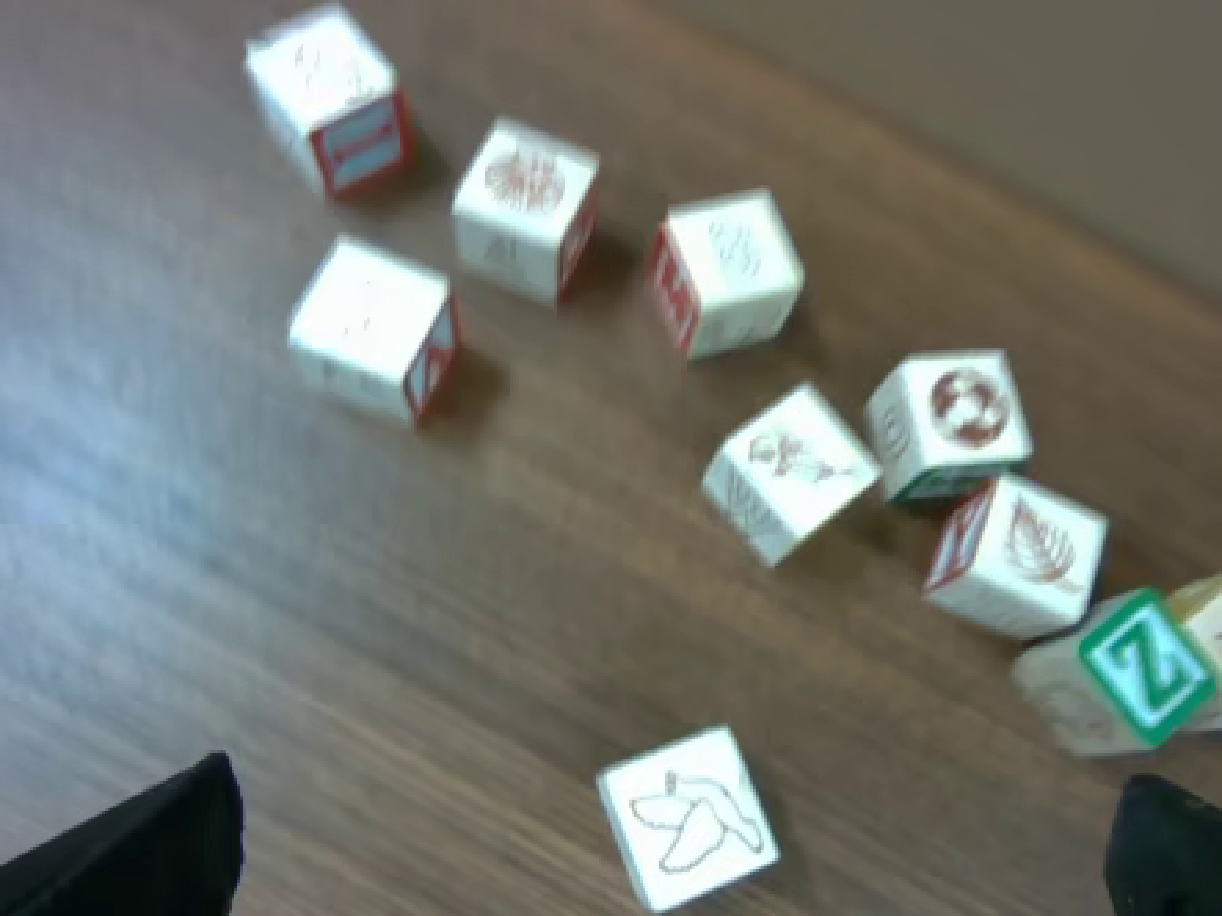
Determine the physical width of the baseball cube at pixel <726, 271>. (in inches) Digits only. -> 1.7
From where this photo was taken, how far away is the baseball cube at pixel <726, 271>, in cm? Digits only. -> 24.1
